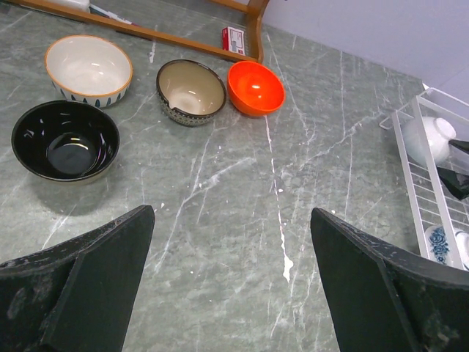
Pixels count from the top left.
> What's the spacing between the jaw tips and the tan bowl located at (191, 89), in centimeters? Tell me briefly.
The gap is 38.8 cm.
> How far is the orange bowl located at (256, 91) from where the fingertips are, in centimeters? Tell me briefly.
44.1 cm, roughly.
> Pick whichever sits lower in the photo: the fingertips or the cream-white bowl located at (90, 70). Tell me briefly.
In the photo, the fingertips appear lower than the cream-white bowl located at (90, 70).
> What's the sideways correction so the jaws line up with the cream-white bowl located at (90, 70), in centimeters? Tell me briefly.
That's 22.5 cm to the left.
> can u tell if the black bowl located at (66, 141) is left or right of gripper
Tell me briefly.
Going by the photo, left.
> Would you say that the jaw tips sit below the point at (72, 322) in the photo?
No.
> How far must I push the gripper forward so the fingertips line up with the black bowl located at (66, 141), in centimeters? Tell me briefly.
About 19.5 cm.
